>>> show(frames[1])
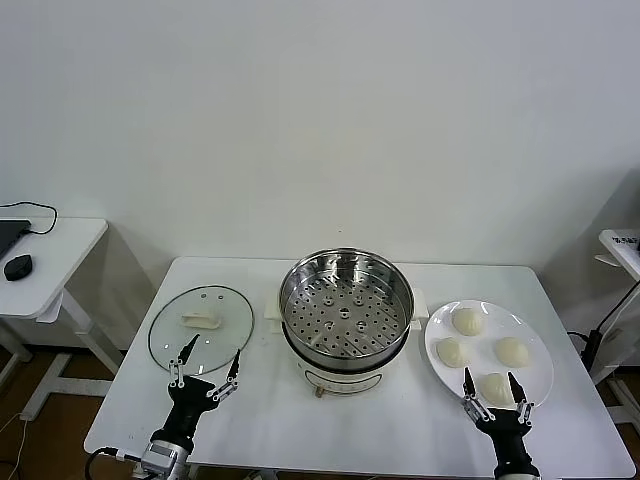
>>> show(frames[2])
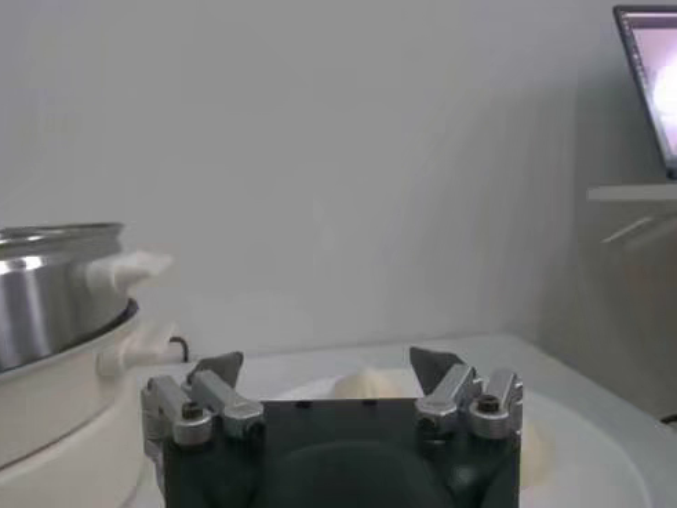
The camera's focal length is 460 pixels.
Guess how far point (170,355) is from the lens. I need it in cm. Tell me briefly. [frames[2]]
Somewhere near 64.9 cm.
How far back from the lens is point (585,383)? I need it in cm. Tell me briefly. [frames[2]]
Around 53.7 cm.
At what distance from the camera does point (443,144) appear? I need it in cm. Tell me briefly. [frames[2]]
Looks like 68.6 cm.
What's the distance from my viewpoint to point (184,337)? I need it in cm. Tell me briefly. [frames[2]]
Depth: 65.2 cm.
